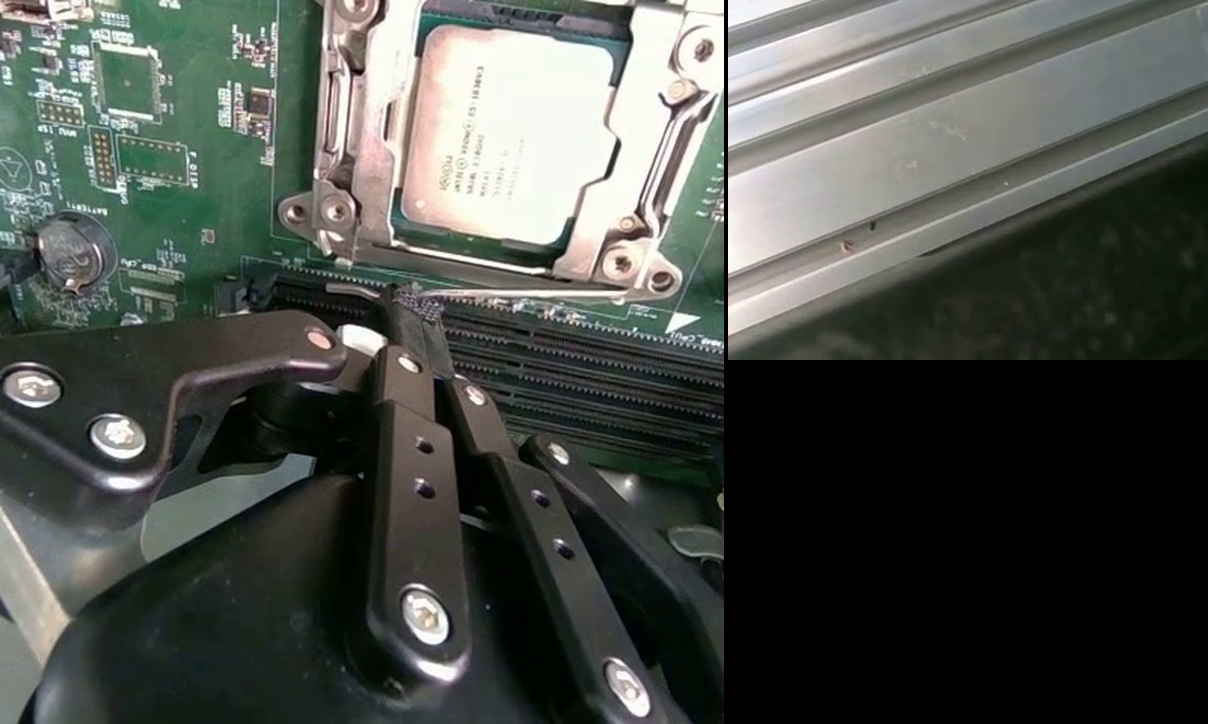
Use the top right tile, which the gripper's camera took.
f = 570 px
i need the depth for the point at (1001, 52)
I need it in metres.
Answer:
about 0.204 metres
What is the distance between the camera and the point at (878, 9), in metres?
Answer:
about 0.201 metres
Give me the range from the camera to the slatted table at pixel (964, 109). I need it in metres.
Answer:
about 0.199 metres
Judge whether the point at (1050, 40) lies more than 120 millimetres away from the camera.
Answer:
yes
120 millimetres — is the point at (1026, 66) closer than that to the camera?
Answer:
no
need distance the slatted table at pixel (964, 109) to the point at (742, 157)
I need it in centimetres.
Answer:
about 7.6 centimetres
